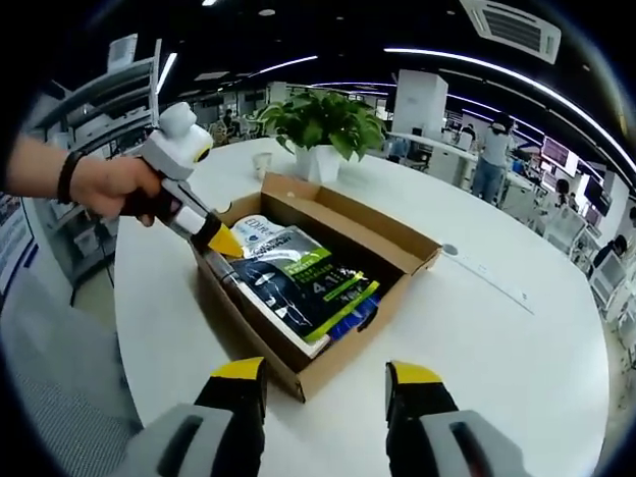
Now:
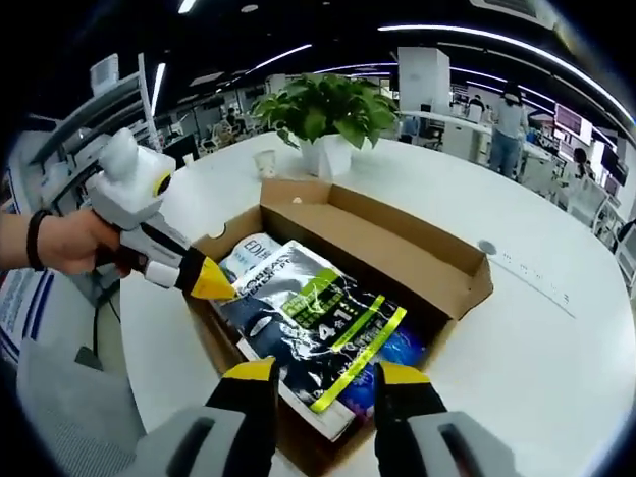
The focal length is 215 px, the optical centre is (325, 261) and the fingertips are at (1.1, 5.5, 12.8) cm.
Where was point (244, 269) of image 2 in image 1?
[244, 239]
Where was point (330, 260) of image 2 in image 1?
[321, 242]
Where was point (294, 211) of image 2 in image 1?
[289, 201]
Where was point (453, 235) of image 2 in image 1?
[416, 232]
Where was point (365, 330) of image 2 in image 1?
[349, 291]
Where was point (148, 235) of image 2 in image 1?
[182, 191]
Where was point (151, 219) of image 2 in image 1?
[182, 183]
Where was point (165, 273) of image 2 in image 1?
[194, 220]
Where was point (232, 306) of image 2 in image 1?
[239, 263]
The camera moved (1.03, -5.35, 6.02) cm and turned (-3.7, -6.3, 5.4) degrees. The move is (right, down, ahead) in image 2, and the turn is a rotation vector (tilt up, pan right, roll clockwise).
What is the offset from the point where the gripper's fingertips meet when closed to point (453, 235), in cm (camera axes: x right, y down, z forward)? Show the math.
Same point in image 1: (416, 232)
Lens distortion: large, but it has little effect on this depth
With the camera's turn undone = (416, 232) rotated by (3.7, 6.3, -5.4) degrees = (443, 205)
Shift in y = 205 - 235 = -30 px
Pixels from centre = 205 - 261 = -56 px
Depth = (focal length * move down - pixels from centre * move ahead) / shift = (215 * (-5.35) - (-56) * 6.02) / (-30) = (-1150.25 - (-337.12)) / (-30) = -813.13 / (-30) = 27.1 cm
Right of the camera: about 18.5 cm
Down from the camera: about -3.7 cm
From the fingertips = (right, down, depth) - fingertips = (18.5, -3.7, 27.1) - (1.1, 5.5, 12.8) = (17.4, -9.2, 14.3) cm
Would the fingertips close on that exact spot? no
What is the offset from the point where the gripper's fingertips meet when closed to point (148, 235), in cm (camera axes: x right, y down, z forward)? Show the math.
Same point in image 1: (182, 191)
Lens distortion: too large to triangulate
Depth by eye: about 14.9 cm
Right of the camera: about -16.5 cm
Down from the camera: about -2.4 cm
From the fingertips = (right, down, depth) - fingertips = (-16.5, -2.4, 14.9) - (1.1, 5.5, 12.8) = (-17.6, -7.9, 2.1) cm
Would the fingertips close on that exact spot? no
